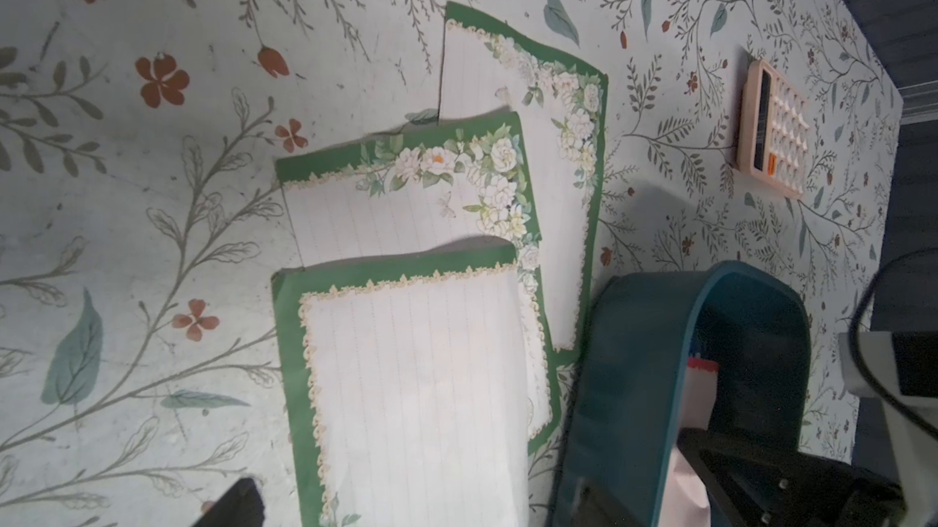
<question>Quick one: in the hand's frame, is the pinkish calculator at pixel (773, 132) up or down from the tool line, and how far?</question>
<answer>up: 3.0 cm</answer>
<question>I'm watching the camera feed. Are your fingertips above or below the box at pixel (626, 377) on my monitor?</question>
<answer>below</answer>
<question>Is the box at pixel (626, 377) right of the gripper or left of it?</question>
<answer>right</answer>
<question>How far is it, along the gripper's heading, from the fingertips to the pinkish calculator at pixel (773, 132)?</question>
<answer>28.3 cm</answer>
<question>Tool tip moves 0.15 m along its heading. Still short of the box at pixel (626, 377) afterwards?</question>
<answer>no</answer>
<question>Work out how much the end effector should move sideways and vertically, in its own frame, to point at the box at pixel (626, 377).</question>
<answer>right: 11.5 cm, down: 6.2 cm</answer>
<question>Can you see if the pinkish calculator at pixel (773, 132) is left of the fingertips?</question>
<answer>no</answer>
